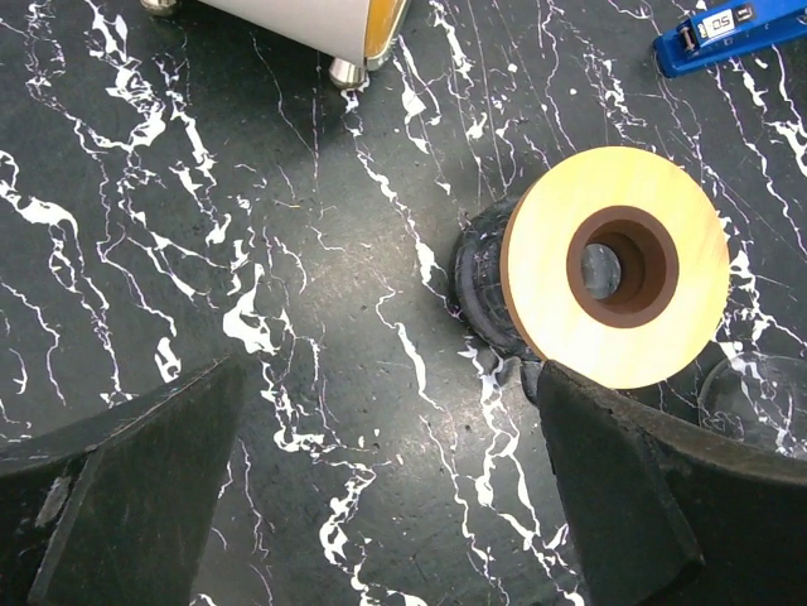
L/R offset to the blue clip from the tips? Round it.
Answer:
Probably 24 centimetres right.
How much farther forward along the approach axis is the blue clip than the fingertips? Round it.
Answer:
29 centimetres in the pointing direction.
